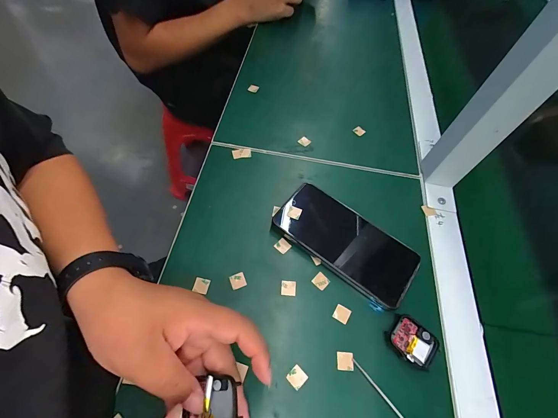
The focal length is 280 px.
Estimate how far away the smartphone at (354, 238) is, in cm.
32.4
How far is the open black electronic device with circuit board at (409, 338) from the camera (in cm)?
27.3
